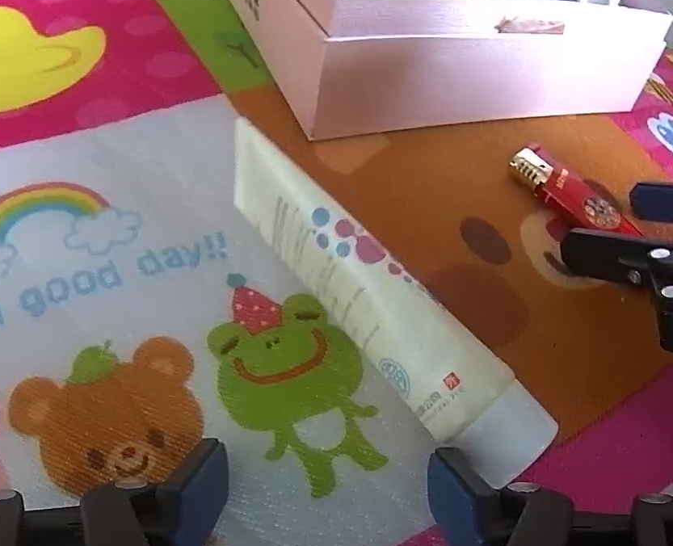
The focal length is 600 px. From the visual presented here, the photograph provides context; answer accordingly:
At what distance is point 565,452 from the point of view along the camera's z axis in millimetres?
179

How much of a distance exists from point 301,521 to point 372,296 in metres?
0.067

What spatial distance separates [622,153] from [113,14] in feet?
0.936

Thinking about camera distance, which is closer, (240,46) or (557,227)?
(557,227)

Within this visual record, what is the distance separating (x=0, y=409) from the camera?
0.155m

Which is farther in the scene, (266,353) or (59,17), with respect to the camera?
(59,17)

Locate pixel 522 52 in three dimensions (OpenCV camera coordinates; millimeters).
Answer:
(84, -100, 251)

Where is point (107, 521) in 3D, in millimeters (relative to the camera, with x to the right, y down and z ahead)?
(-35, 37, 81)

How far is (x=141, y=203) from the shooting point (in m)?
0.215

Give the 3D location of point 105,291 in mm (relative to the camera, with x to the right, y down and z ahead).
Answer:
(-75, 5, 187)

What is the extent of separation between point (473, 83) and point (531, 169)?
0.047 metres

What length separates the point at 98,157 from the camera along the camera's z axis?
0.228 metres

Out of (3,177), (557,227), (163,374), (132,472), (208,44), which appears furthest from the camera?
(208,44)

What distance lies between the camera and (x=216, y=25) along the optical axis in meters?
0.301

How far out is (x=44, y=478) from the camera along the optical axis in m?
0.145

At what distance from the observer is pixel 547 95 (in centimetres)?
28.1

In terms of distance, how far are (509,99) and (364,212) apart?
103 mm

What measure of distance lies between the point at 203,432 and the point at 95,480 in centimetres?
3.4

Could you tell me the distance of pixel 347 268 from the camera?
0.585 feet

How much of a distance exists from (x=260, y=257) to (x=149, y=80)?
11.9 centimetres

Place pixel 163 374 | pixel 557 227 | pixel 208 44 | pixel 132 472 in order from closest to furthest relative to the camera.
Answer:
pixel 132 472
pixel 163 374
pixel 557 227
pixel 208 44

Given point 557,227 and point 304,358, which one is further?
point 557,227

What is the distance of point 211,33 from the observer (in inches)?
11.64
